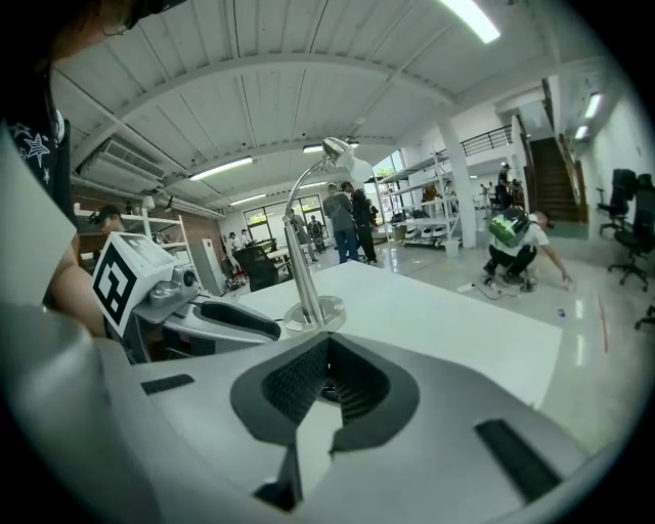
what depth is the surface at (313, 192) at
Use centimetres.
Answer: Approximately 471.9 centimetres.
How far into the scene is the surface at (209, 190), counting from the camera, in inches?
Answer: Estimated at 139.5 inches.
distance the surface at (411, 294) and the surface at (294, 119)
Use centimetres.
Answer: Best guess: 303.2 centimetres.
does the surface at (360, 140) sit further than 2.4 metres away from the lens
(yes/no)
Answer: yes
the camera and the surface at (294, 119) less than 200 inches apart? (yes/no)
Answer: yes
